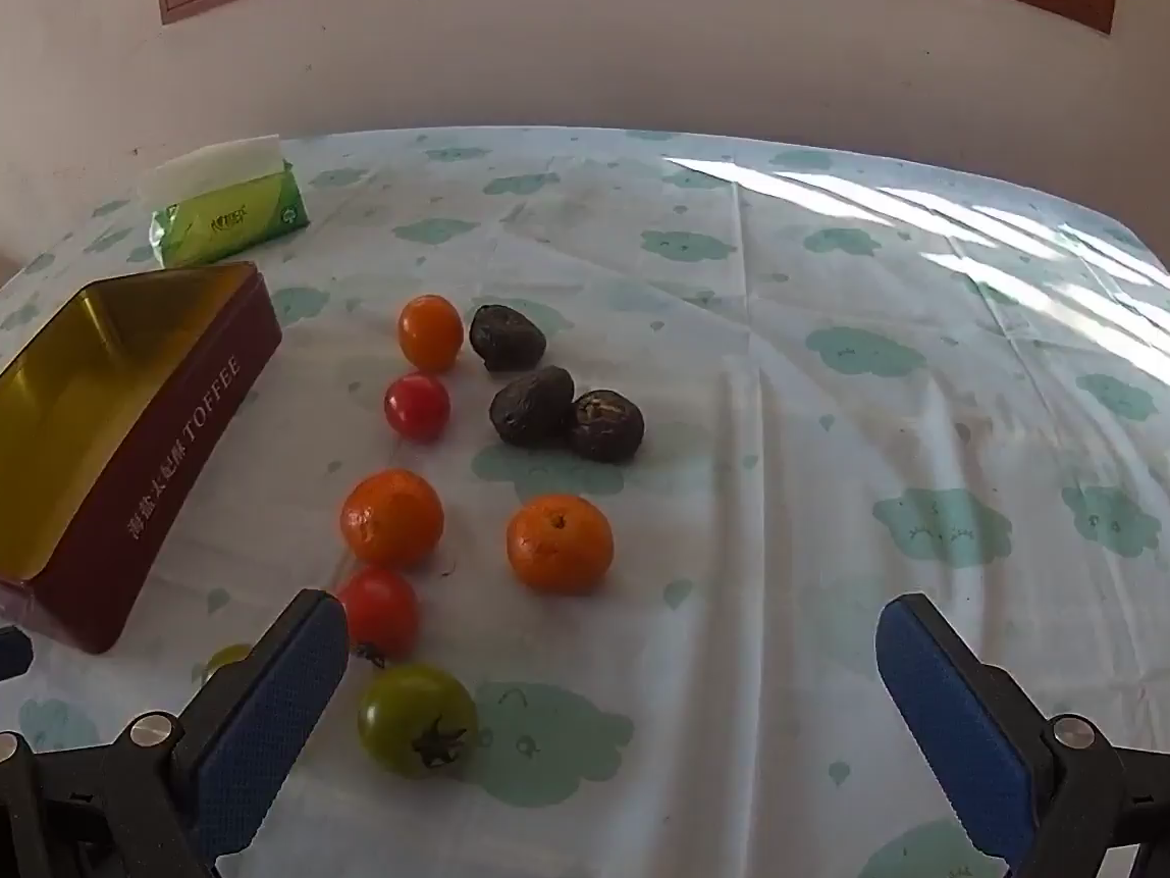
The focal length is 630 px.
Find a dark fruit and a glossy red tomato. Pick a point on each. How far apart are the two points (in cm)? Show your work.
Dark fruit: at (531, 414), depth ≈ 25.7 cm
Glossy red tomato: at (417, 405), depth ≈ 26.1 cm
Difference across the image ≈ 5.1 cm
Depth difference = 26.1 - 25.7 = 0.4 cm
Distance = √(difference across the image² + depth difference²) = √(5.1² + 0.4²) = 5.1 cm
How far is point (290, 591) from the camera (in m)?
0.208
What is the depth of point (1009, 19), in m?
0.580
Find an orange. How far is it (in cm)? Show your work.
Location: (559, 538)
Opposite edges: (506, 544), (613, 544)
Apparent size = 613 - 506 = 107 px
Physical size ≈ 3.7 cm
Depth = focal length × physical size / apparent size = 630 × 3.7 / 107 = 21.8 cm
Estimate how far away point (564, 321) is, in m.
0.331
